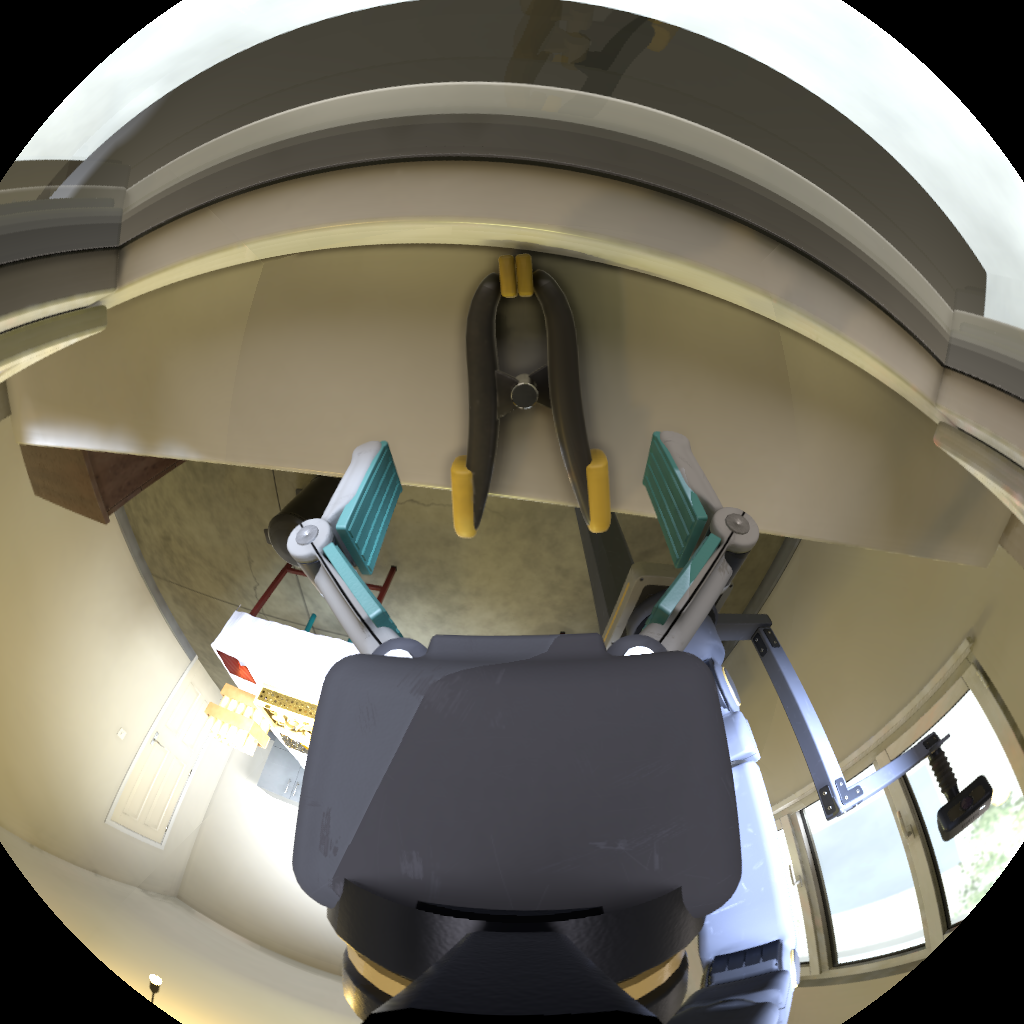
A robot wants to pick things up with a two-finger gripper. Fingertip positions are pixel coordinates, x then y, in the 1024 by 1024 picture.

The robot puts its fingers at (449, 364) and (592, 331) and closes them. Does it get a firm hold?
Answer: Yes

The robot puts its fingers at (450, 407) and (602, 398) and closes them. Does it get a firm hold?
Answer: Yes

